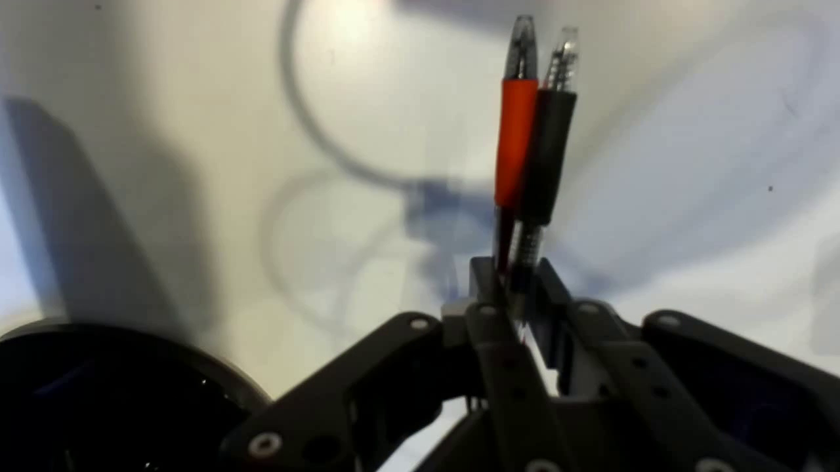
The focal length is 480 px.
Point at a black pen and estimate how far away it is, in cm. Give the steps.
Pixel: (555, 96)
Opposite edges: (523, 172), (559, 179)
Size in the image = sqrt((559 - 523)^2 + (179 - 172)^2) = 37 px
Actual size: about 1.1 cm
Depth = focal length * actual size / size in the image = 480 * 1.1 / 37 = 14.3 cm
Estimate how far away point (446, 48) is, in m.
0.184
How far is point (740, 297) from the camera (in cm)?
22.8
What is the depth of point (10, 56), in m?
0.191
